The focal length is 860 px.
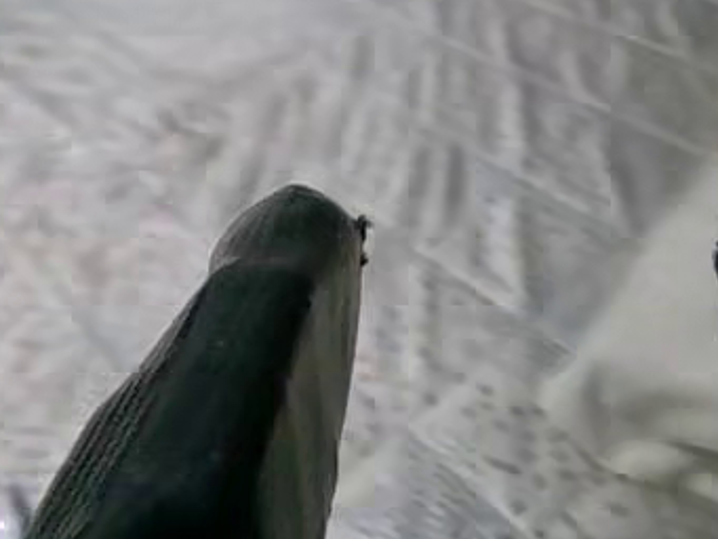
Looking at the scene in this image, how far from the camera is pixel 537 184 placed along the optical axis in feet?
1.941

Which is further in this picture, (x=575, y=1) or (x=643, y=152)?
(x=575, y=1)

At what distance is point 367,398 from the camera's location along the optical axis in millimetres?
502

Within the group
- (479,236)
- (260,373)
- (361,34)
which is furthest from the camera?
(361,34)

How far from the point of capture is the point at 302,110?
723 millimetres

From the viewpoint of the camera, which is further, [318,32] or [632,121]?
[318,32]

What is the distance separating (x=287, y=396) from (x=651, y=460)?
1.267 ft

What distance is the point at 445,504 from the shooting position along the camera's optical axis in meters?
0.446

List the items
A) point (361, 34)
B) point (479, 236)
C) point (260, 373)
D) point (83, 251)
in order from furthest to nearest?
1. point (361, 34)
2. point (83, 251)
3. point (479, 236)
4. point (260, 373)

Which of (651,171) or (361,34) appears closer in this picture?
(651,171)

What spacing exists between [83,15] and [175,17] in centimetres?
11.9

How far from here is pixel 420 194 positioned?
2.012ft

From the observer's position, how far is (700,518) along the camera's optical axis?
0.403 meters

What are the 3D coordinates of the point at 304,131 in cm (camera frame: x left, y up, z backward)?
(4.3, 11.2, -70.0)

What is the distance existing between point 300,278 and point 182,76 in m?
0.770

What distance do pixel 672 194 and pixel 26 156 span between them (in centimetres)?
54.4

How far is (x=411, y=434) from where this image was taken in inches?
18.85

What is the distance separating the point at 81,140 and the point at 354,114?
0.246 metres

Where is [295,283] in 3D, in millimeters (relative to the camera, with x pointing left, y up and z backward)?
(5, -1, -75)

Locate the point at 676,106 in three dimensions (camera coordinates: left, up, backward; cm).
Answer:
(-24.3, 12.4, -61.8)

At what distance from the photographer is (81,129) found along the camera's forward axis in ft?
2.567

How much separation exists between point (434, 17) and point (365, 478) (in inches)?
18.48

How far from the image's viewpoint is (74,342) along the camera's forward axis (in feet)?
1.956
